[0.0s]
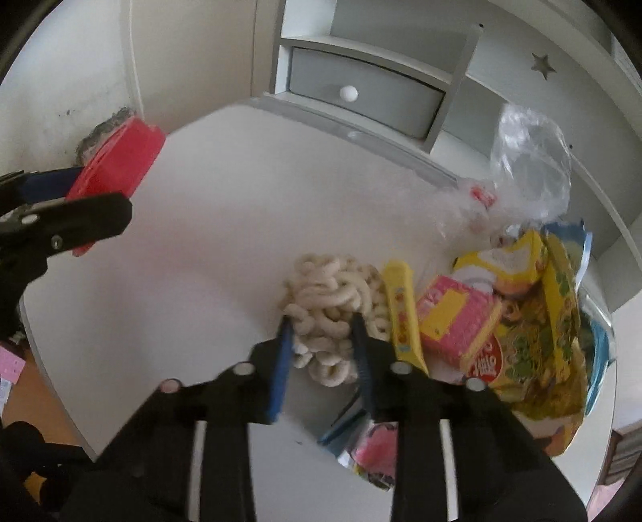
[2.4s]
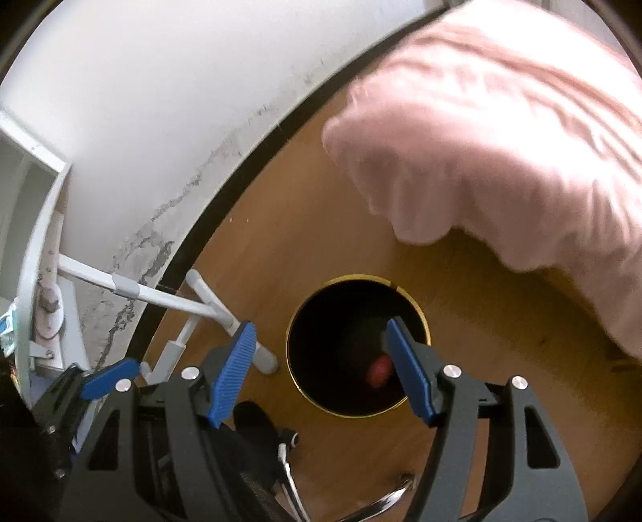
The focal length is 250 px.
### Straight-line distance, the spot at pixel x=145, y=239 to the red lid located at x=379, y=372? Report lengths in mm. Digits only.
846

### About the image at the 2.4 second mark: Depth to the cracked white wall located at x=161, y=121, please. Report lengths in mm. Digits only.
543

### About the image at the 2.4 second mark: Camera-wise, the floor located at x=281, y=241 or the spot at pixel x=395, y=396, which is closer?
spot at pixel x=395, y=396

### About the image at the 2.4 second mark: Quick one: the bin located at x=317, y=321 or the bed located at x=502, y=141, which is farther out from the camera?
bin

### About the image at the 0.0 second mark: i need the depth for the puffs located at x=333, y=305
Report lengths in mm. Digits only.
119

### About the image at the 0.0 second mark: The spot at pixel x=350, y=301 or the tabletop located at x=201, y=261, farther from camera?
tabletop located at x=201, y=261

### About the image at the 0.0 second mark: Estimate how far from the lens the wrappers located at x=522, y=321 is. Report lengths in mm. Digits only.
127

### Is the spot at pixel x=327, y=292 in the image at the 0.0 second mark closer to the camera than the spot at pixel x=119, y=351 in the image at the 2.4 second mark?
Yes.

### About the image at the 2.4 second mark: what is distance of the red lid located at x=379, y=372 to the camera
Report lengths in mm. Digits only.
487

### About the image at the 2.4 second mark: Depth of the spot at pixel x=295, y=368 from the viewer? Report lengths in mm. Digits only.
413

